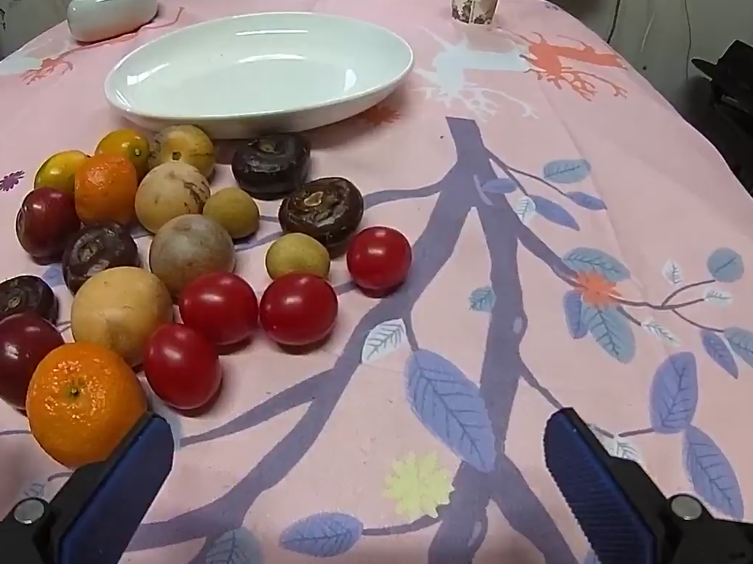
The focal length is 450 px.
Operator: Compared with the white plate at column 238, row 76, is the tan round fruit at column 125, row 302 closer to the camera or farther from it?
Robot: Closer
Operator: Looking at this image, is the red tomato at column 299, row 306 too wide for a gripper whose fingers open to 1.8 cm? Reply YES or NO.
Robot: YES
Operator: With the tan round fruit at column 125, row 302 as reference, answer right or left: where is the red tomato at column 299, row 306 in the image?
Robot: Right
